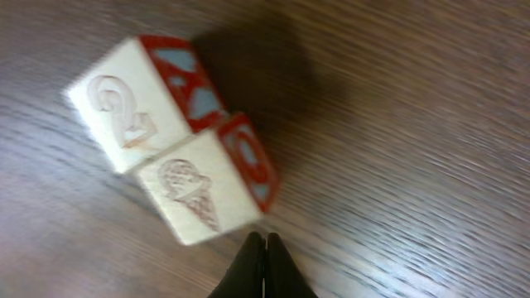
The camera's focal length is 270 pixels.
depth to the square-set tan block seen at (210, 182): 2.9 inches
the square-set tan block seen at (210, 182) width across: 1.6 inches
